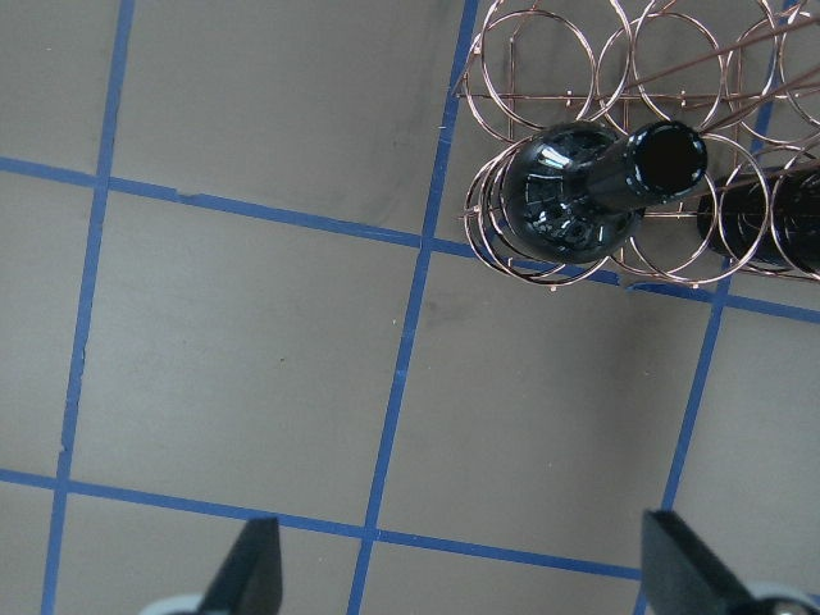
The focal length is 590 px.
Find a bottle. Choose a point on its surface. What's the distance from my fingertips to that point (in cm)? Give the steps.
Where the fingertips would meet: at (457, 526), depth ≈ 16.0 cm
Bottle: at (579, 186), depth ≈ 26.1 cm
Ahead = object depth - fingertip depth = 26.1 - 16.0 = 10.1 cm
Right of the fingertips ≈ 6.1 cm
Down from the fingertips ≈ -11.2 cm
Total distance = √(ahead² + right² + down²) = √(10.1² + 6.1² + (-11.2)²) = 16.3 cm
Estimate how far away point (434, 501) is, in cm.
47.9
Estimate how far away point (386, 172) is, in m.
0.44
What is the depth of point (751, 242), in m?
0.38
